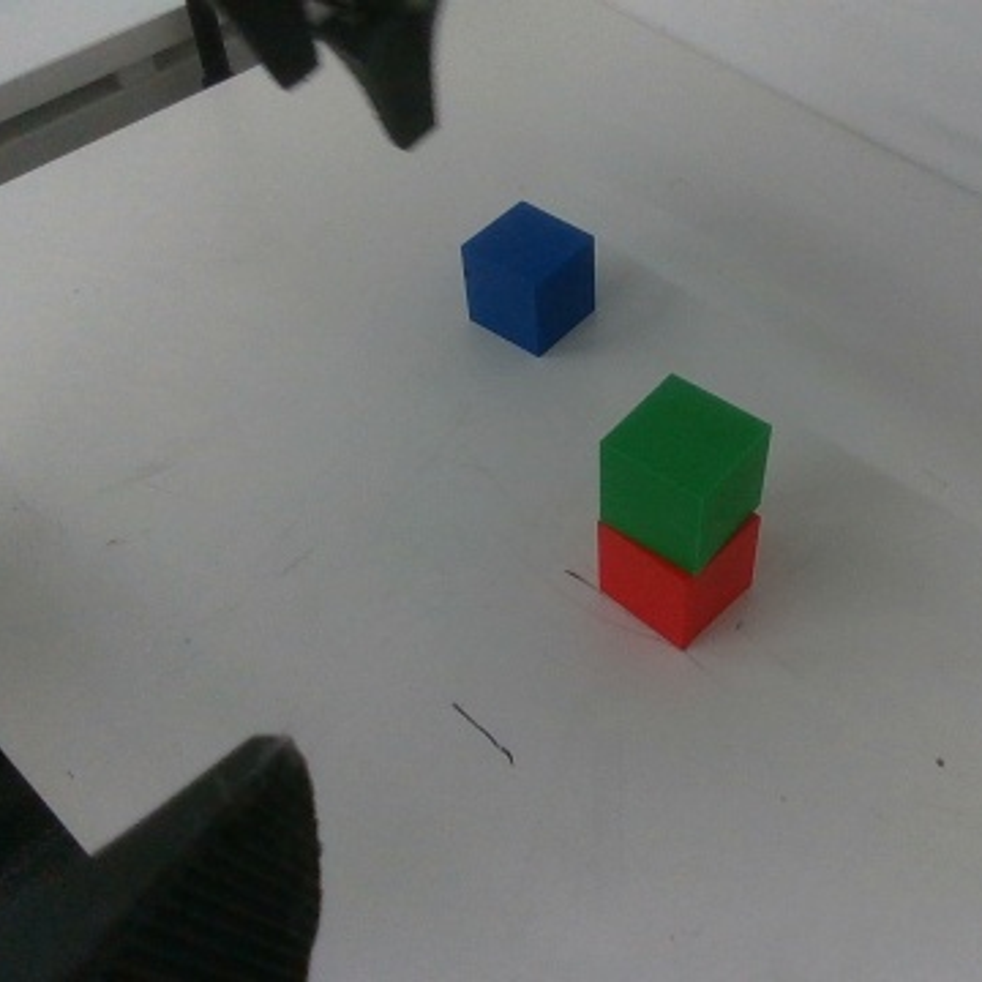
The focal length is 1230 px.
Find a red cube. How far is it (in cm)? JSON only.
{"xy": [675, 601], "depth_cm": 52.7}
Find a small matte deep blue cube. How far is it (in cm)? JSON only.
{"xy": [530, 255], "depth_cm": 63.6}
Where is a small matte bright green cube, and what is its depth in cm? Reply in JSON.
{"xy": [688, 448], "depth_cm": 48.5}
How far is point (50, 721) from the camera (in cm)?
51.6
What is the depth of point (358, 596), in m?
0.560
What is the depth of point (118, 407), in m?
0.634
